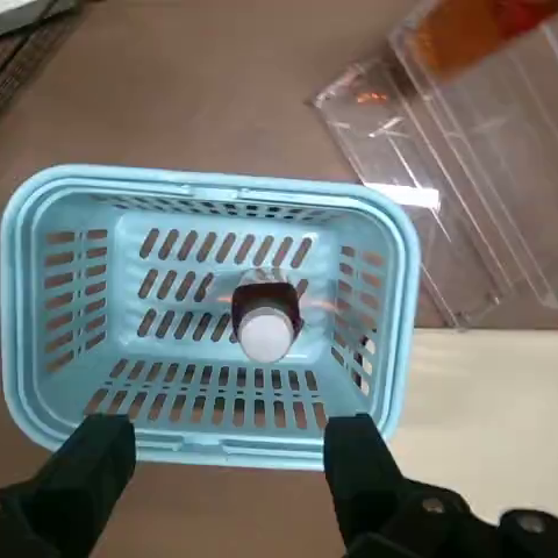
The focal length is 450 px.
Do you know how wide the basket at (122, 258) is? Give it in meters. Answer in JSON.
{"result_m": 0.32}
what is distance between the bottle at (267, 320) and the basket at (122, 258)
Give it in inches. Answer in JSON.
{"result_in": 10}
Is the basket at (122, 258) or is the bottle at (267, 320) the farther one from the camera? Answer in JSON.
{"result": "basket"}
